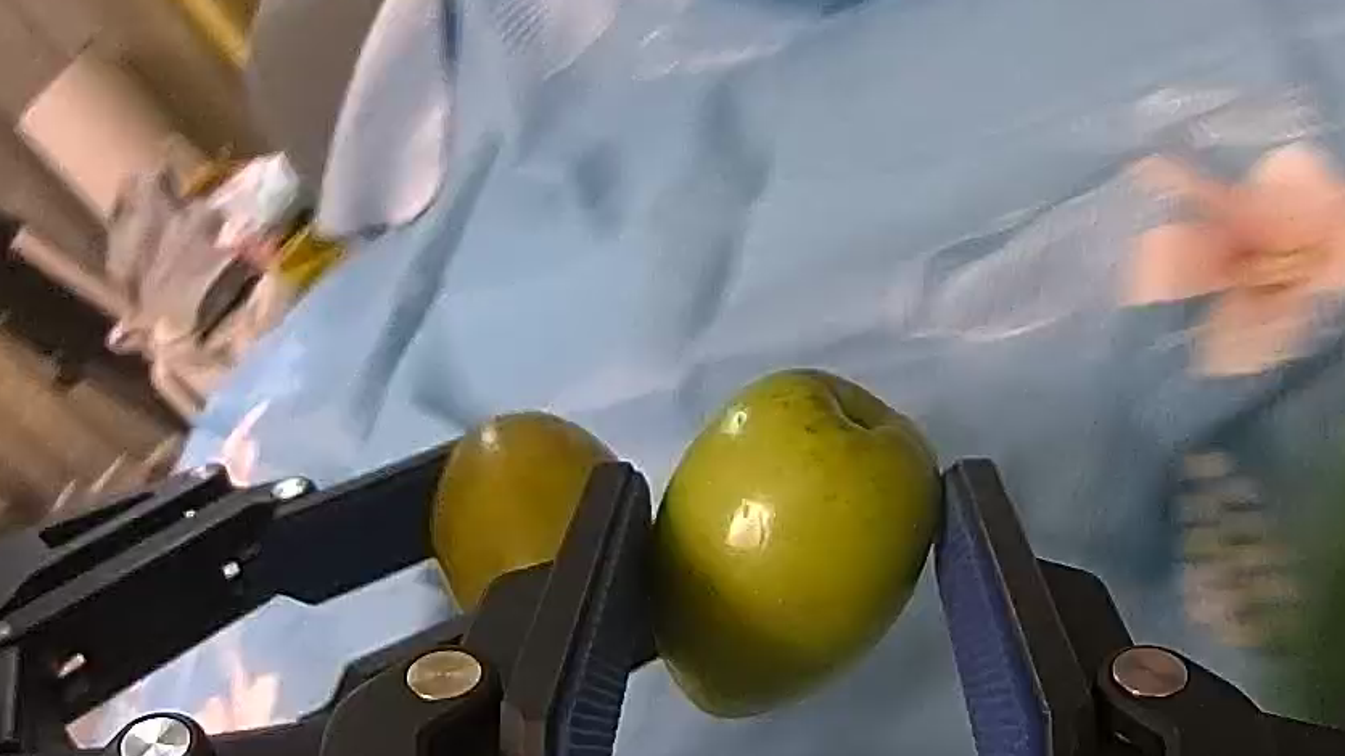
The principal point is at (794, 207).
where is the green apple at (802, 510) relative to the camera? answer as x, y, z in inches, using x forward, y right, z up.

(4.2, 0.0, -1.2)

